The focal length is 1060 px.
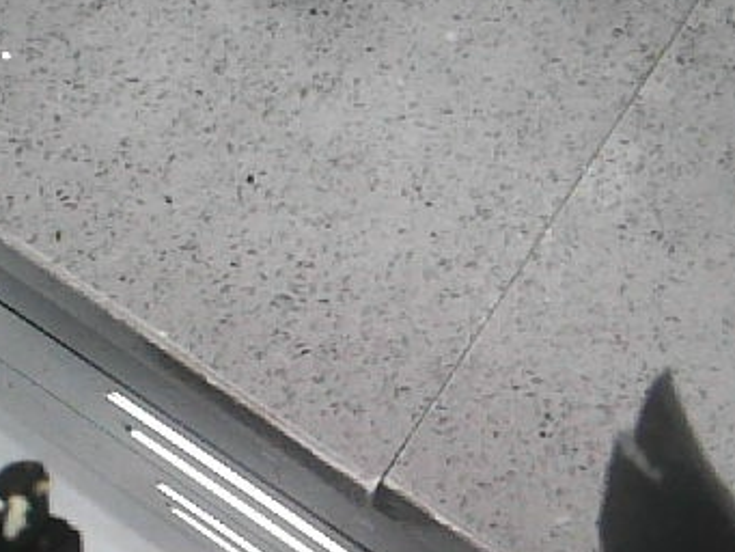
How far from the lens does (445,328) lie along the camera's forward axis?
317mm

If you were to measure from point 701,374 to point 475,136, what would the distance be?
10.0cm

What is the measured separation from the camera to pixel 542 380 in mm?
314

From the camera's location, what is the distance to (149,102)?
1.111 ft

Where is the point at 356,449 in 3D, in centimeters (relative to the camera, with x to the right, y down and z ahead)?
(-0.3, 4.9, 30.2)

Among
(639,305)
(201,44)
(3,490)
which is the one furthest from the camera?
(201,44)

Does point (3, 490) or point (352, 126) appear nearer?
point (3, 490)

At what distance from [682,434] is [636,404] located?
0.055 feet

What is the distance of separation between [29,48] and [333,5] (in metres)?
0.102

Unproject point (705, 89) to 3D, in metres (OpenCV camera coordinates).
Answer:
(0.111, -0.062, 0.356)

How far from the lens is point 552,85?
1.156 ft

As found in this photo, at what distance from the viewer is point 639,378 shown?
0.317 metres

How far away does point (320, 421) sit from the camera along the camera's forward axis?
30.4 centimetres

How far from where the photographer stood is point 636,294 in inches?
12.86

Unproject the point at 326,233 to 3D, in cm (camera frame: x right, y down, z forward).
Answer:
(-1.3, -1.3, 32.6)

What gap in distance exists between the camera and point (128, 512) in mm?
1131

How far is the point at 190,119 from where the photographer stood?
33.7cm

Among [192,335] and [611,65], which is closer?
[192,335]

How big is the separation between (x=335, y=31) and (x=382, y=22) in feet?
0.054

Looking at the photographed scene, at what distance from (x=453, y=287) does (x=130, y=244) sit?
0.099 metres

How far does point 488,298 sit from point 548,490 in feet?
0.192

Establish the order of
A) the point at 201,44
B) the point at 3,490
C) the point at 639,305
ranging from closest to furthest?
the point at 3,490 < the point at 639,305 < the point at 201,44
